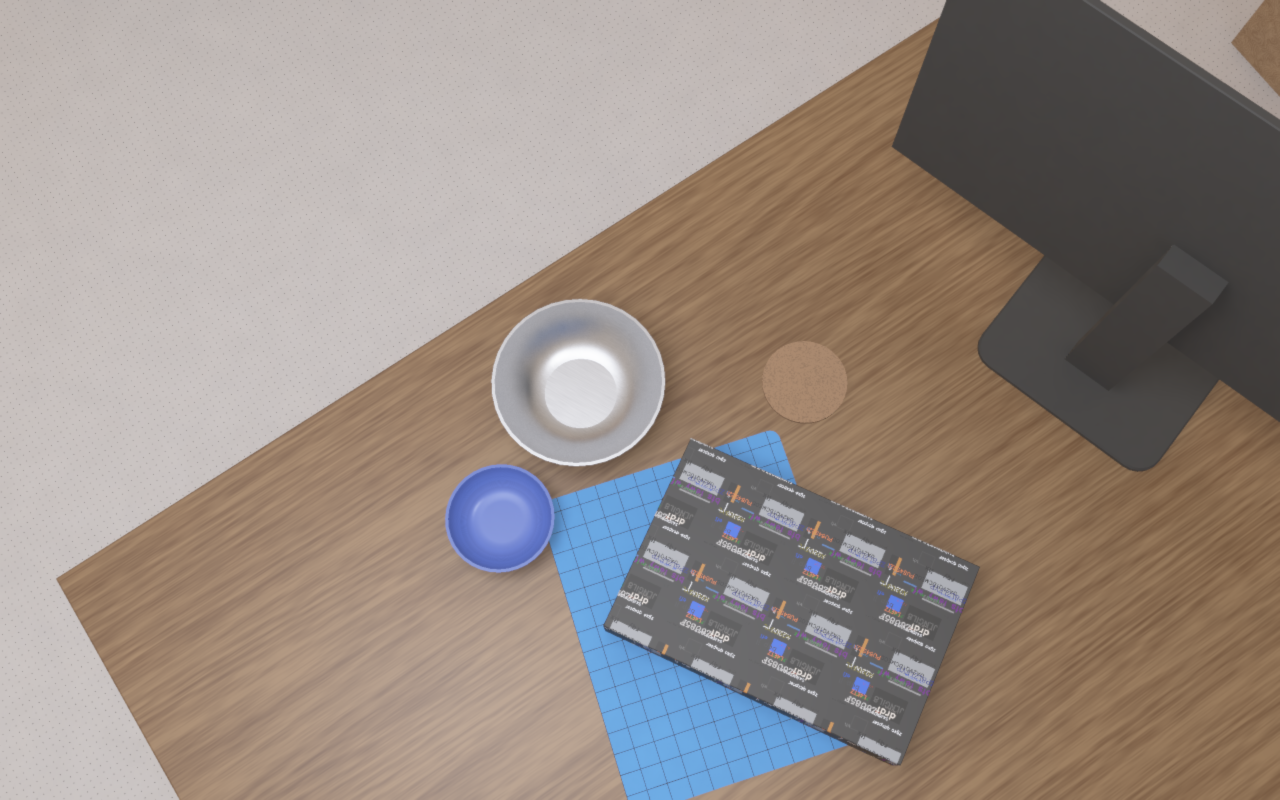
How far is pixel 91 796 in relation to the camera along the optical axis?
84.29 inches

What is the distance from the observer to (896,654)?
126.8cm

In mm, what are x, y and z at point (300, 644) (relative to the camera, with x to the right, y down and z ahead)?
(-340, 245, 1334)

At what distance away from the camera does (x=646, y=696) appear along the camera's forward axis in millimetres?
1313

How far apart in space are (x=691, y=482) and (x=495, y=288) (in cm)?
112.5

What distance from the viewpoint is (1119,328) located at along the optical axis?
126.0 centimetres

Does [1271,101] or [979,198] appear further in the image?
[1271,101]

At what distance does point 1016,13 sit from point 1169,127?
14.6 centimetres

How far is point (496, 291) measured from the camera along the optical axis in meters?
2.358

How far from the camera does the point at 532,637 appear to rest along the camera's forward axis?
1.332 m

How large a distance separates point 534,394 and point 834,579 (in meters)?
0.364

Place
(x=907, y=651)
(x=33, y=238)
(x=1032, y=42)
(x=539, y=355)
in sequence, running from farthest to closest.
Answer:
(x=33, y=238), (x=539, y=355), (x=907, y=651), (x=1032, y=42)

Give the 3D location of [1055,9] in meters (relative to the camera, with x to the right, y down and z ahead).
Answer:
(0.311, -0.292, 0.996)

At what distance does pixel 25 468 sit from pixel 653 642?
4.844ft

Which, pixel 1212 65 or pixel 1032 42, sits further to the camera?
pixel 1212 65

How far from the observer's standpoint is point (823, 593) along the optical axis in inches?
50.55

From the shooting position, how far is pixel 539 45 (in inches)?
97.88
